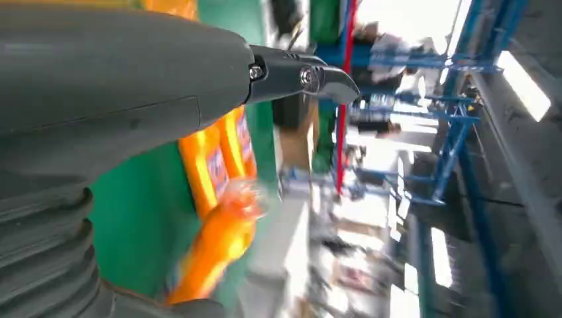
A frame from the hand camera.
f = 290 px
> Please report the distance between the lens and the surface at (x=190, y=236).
roughly 23.3 inches
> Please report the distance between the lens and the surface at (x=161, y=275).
roughly 20.3 inches
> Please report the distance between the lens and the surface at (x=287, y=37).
roughly 35.0 inches
